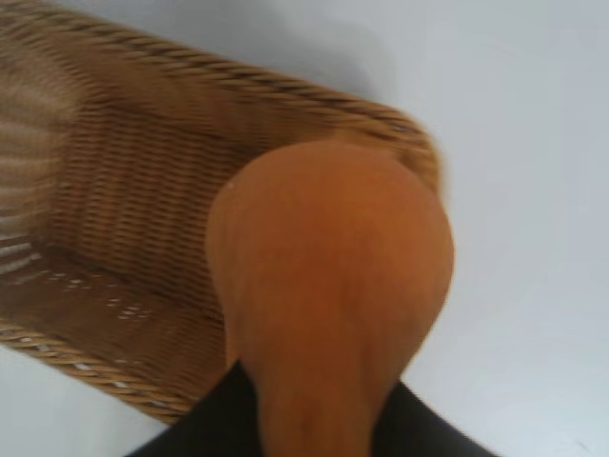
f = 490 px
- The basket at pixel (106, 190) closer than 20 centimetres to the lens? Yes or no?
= No.
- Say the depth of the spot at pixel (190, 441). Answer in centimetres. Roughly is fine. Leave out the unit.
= 7
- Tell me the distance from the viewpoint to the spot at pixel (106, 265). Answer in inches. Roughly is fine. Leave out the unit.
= 12
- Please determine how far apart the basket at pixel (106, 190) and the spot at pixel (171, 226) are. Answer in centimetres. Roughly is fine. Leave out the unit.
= 5
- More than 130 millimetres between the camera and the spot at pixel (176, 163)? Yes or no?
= Yes.
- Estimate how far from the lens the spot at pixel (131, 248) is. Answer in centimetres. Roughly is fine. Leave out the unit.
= 30
